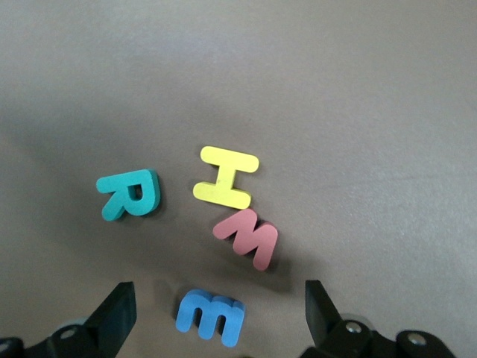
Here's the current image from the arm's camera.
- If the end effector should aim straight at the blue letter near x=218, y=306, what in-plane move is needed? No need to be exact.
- left 0 centimeters, down 1 centimeter
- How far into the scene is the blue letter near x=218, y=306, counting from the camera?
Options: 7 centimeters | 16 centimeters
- 16 centimeters
